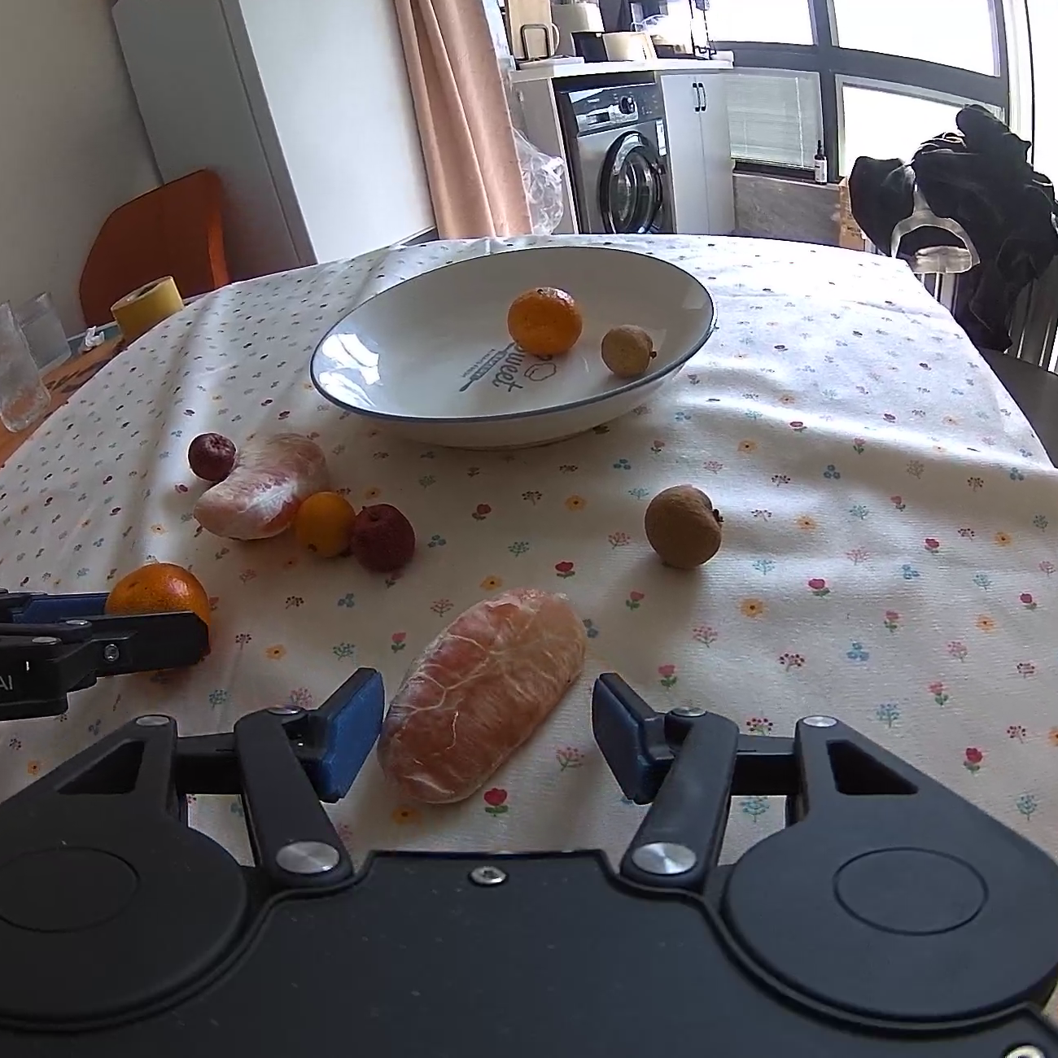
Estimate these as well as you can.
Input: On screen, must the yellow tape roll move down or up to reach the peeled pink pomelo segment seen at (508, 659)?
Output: Down
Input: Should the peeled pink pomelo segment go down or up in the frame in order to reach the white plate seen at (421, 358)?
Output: Up
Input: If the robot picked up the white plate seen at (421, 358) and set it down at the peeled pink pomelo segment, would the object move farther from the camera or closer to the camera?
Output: Closer
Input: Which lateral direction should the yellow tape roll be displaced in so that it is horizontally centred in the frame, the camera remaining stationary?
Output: Right
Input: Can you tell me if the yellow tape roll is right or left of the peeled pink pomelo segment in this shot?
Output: Left
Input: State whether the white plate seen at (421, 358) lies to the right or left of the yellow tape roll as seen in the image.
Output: Right
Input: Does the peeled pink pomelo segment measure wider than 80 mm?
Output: No
